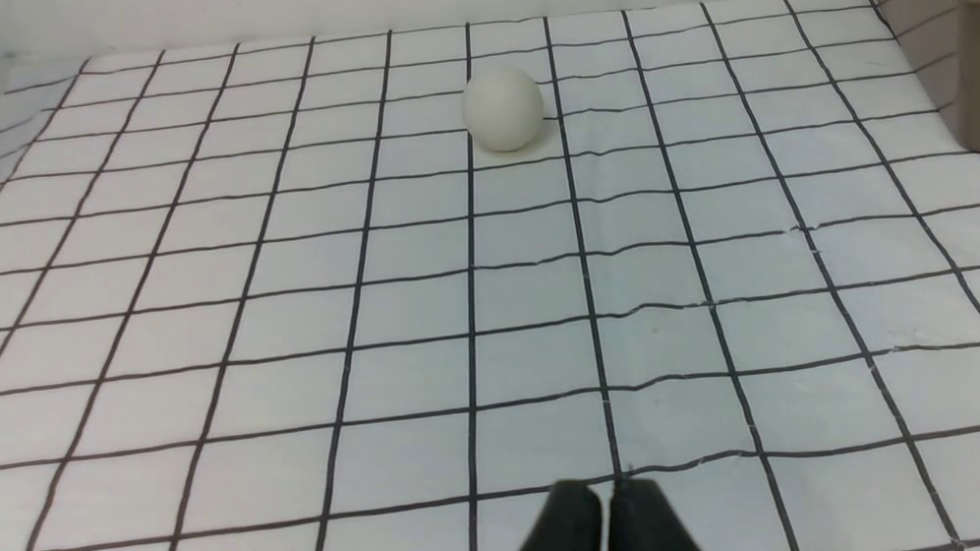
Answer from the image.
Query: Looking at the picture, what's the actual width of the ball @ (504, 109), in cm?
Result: Somewhere near 4 cm.
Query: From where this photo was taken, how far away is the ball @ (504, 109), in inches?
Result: Around 17 in.
